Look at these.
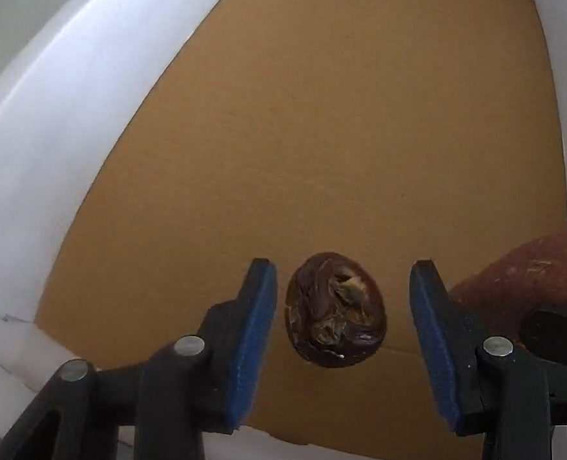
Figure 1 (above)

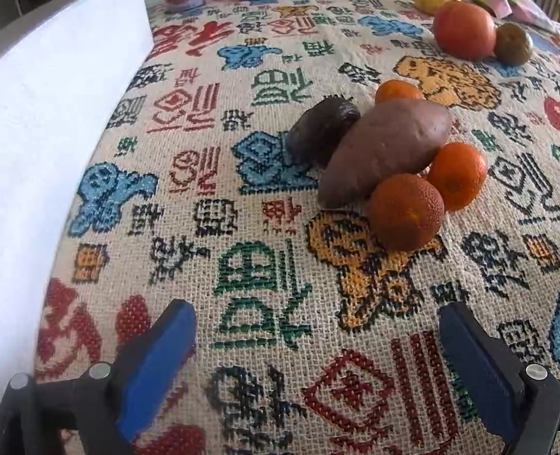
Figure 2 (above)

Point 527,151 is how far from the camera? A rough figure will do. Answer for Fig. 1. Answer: 24 cm
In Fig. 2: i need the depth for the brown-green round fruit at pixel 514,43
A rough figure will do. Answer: 22 cm
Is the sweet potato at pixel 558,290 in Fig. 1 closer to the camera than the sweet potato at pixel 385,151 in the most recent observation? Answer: yes
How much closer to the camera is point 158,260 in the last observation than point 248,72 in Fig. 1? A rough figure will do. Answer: 11 cm
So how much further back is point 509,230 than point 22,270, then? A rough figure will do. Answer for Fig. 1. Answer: 5 cm
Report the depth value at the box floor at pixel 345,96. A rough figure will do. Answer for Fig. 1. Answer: 25 cm
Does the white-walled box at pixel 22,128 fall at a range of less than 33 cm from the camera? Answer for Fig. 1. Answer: yes
